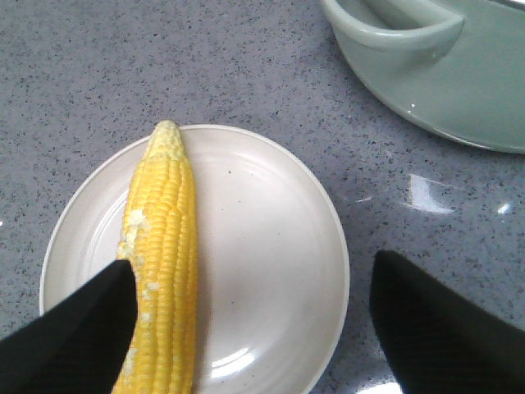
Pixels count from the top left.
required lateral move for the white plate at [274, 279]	Right.
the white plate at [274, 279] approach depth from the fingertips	4.7 in.
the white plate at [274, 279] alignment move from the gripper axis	Right: 0.6 in; down: 3.3 in.
